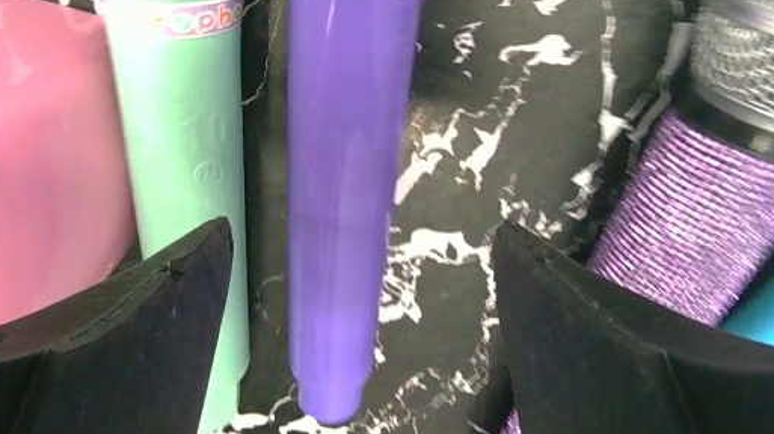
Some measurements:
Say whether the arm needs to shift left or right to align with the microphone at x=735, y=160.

right

